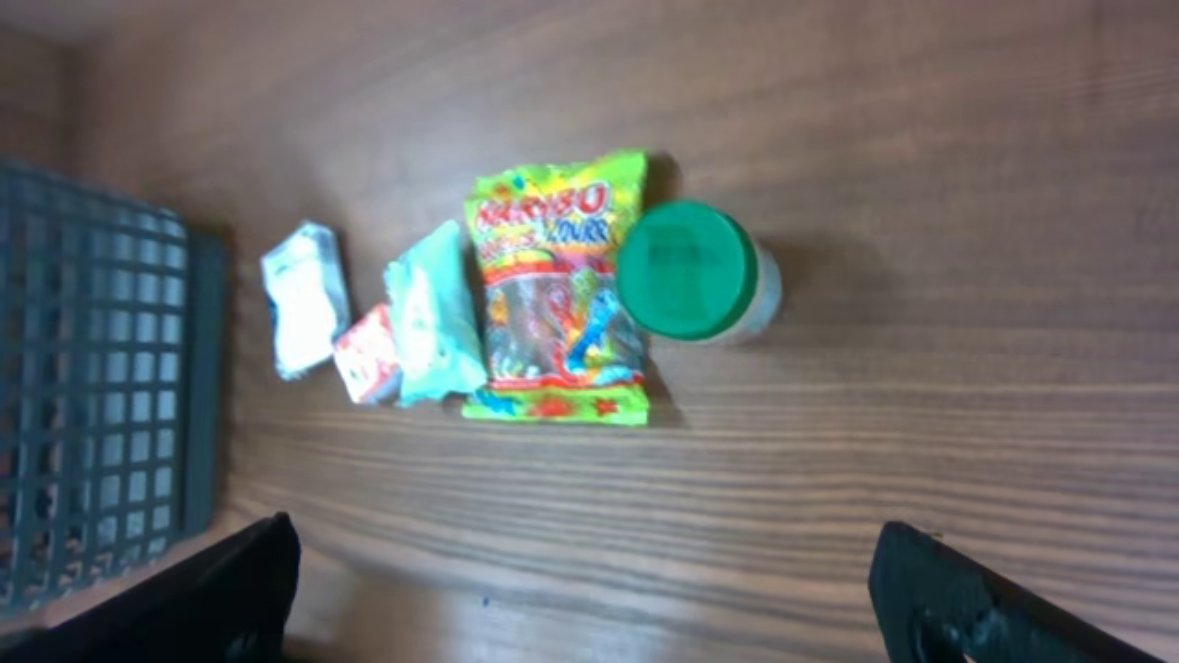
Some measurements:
### the green lid located at <686, 256>, width
Roughly is fine. Reply in plain English.
The green lid located at <686, 256> has a width of 7 cm.

### Could you tell me how long the teal wipes packet located at <431, 310> is in the real world? Roughly is fine. Reply in plain English.
Tip to tip, the teal wipes packet located at <431, 310> measures about 11 cm.

### how wide would u say the teal wipes packet located at <431, 310> is
Roughly is fine. Reply in plain English.
The teal wipes packet located at <431, 310> is approximately 6 cm in width.

### When you look at this picture and think about how far things are from the camera, which would you say is nearer, the teal wipes packet located at <431, 310> or the green lid located at <686, 256>? Reply in plain English.
In this photo, of the teal wipes packet located at <431, 310> and the green lid located at <686, 256>, the one closer to the camera is the green lid.

